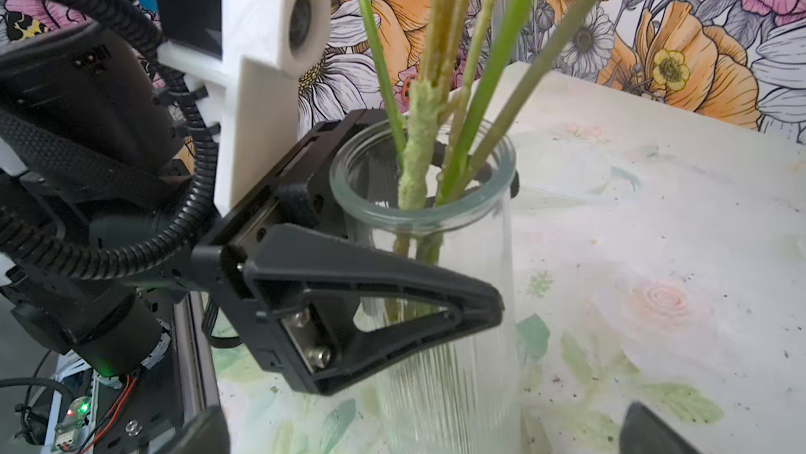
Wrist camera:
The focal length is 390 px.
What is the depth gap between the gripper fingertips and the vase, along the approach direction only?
2.5 inches
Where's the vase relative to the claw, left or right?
right
